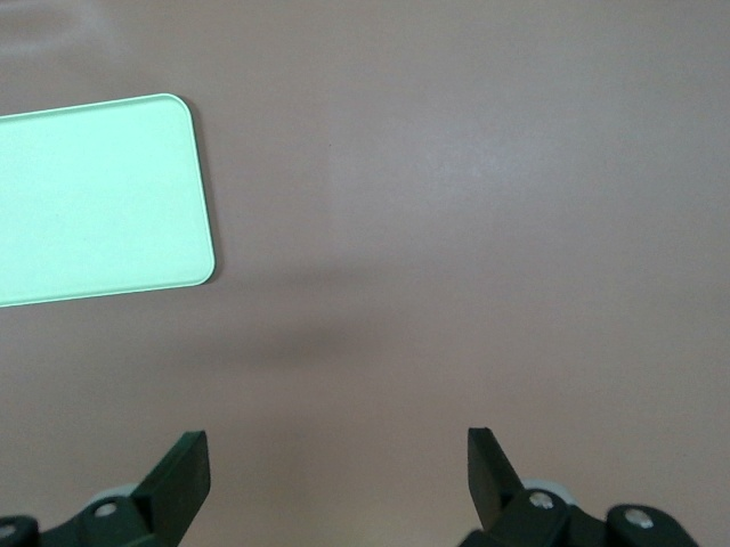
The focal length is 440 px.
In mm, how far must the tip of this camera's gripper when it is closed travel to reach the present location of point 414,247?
465

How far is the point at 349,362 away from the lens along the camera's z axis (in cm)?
64.4

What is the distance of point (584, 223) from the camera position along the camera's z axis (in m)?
0.593

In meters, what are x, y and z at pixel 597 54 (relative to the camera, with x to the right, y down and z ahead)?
(0.293, -0.283, 0.559)

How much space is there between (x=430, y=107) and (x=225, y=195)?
0.305 m

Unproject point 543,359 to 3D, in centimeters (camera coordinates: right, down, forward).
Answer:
(25.0, 12.0, 62.5)

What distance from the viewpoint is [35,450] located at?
697 millimetres

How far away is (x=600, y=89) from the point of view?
566mm

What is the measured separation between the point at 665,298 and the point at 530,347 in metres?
0.193

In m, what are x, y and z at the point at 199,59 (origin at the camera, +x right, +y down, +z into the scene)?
(-0.227, -0.291, 0.590)

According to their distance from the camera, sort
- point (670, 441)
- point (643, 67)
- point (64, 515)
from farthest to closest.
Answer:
point (64, 515), point (670, 441), point (643, 67)

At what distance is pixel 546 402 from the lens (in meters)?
0.635

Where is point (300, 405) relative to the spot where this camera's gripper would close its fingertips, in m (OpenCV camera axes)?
(-0.090, 0.134, 0.495)

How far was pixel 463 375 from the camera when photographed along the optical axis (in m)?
0.636

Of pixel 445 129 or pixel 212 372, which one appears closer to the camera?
pixel 445 129

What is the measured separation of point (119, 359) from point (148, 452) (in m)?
0.156

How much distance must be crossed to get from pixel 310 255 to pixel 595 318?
408 millimetres

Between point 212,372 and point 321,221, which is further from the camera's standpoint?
point 212,372

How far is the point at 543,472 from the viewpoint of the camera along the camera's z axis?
652mm

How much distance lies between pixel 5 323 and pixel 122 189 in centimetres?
28.7

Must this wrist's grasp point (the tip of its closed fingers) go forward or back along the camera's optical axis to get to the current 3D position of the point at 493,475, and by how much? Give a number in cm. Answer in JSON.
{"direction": "back", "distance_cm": 4.7}

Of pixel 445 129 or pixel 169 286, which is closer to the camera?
pixel 445 129

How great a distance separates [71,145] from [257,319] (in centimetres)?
35.7

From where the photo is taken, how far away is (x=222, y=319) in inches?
25.41

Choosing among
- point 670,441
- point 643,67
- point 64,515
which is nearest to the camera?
point 643,67

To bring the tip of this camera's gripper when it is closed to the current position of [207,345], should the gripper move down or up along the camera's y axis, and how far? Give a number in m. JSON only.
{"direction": "down", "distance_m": 0.045}

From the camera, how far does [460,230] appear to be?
0.605 m
